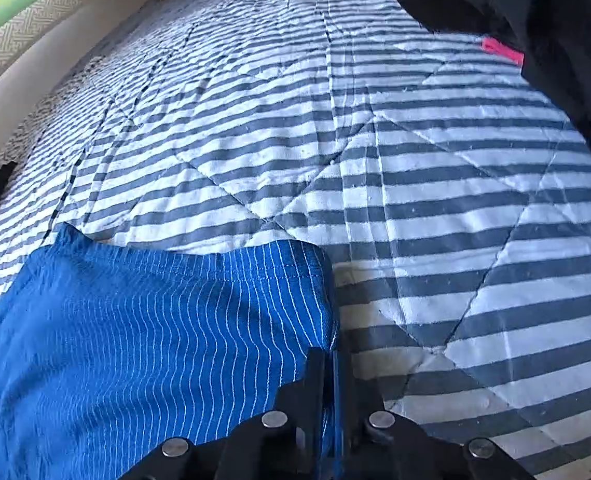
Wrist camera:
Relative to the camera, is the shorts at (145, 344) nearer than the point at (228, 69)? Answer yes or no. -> Yes.
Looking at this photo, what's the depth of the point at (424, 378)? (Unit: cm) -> Maybe 10.9 cm.
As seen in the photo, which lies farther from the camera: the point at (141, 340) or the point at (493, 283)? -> Looks like the point at (141, 340).
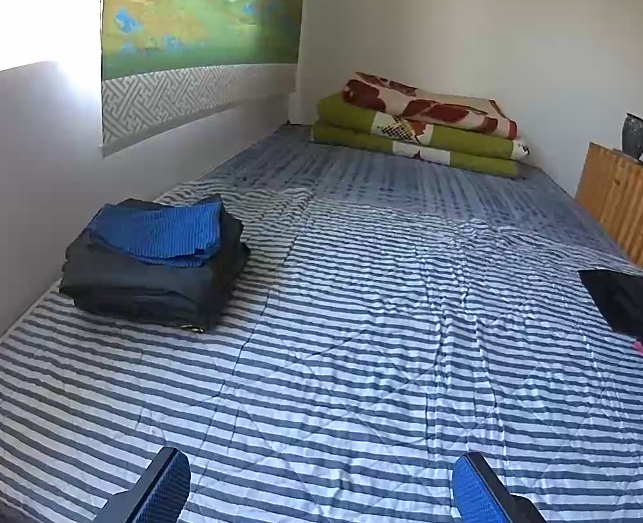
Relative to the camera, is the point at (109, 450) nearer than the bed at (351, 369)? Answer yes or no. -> Yes.
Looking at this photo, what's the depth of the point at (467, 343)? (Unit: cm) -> Maybe 54.5 cm.
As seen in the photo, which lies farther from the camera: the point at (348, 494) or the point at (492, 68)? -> Looks like the point at (492, 68).
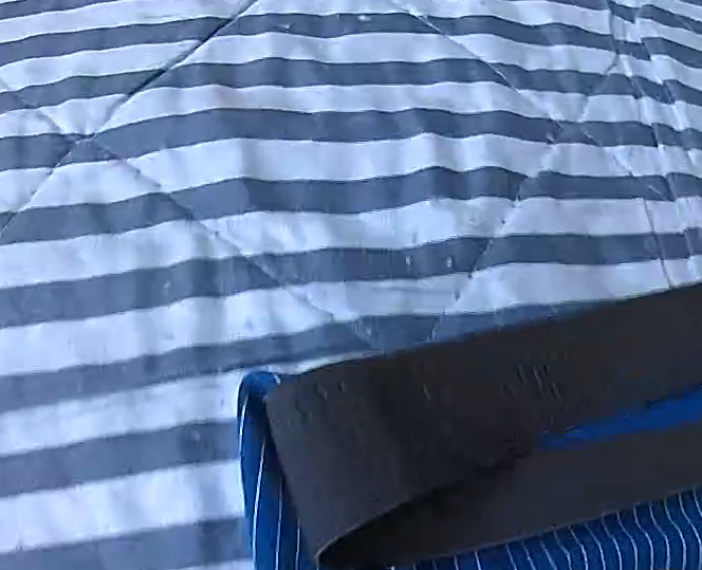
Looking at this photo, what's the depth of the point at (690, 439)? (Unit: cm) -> Maybe 13.8 cm.
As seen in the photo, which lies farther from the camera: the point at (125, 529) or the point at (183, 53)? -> Looks like the point at (183, 53).
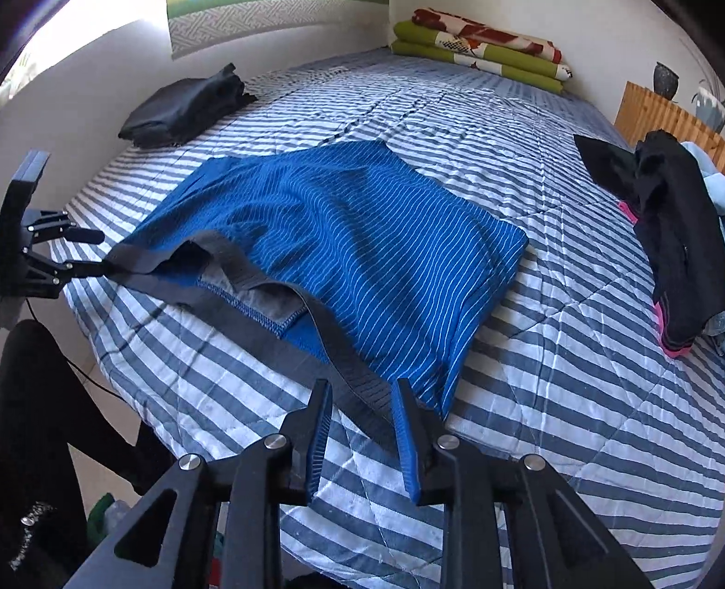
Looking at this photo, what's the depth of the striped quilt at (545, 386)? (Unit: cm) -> Maybe 15.0 cm.
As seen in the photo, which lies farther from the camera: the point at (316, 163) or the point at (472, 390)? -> Looks like the point at (316, 163).
